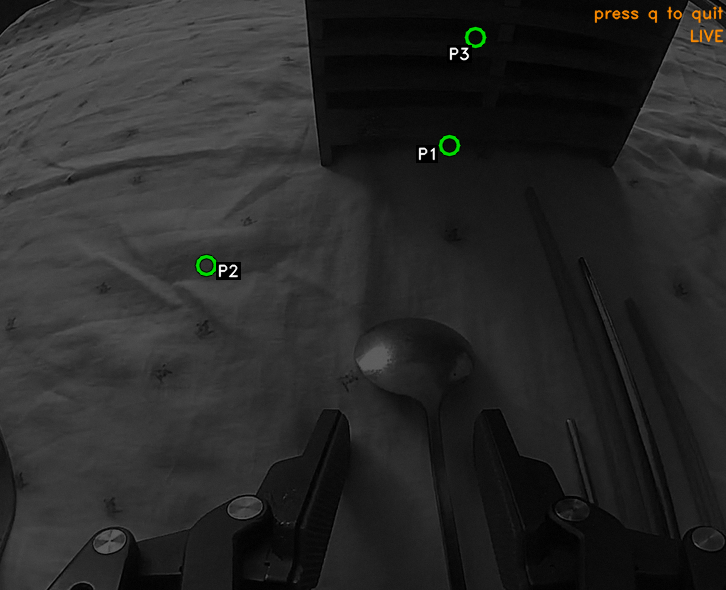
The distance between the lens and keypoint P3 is 144 mm.
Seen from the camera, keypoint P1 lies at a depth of 194 mm.
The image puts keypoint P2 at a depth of 159 mm.
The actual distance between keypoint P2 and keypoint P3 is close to 125 mm.
